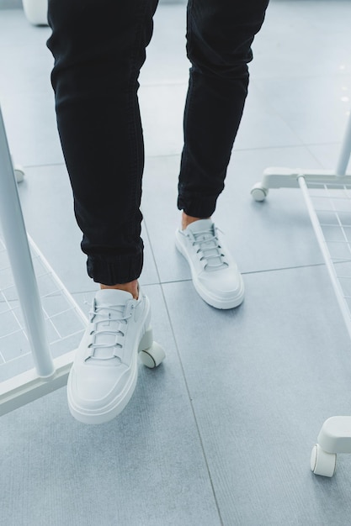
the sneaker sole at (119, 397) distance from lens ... 1265 mm
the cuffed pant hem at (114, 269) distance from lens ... 1276 mm
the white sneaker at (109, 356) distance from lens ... 1286 mm
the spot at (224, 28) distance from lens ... 1324 mm
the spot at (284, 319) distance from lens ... 1552 mm
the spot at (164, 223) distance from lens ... 1830 mm
